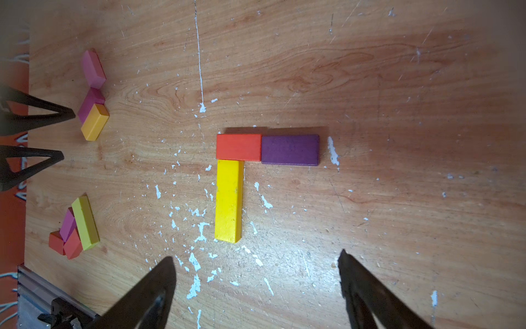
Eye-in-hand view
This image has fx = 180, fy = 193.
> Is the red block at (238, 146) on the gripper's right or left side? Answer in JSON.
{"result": "left"}
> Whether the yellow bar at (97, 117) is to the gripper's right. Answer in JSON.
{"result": false}
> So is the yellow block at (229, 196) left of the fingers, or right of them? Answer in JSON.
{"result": "left"}
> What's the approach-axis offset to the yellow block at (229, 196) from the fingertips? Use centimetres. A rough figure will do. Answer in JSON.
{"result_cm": 11}
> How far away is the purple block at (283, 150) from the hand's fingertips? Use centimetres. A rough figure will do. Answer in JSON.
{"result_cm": 12}
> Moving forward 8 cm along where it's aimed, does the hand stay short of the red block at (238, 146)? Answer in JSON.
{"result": true}
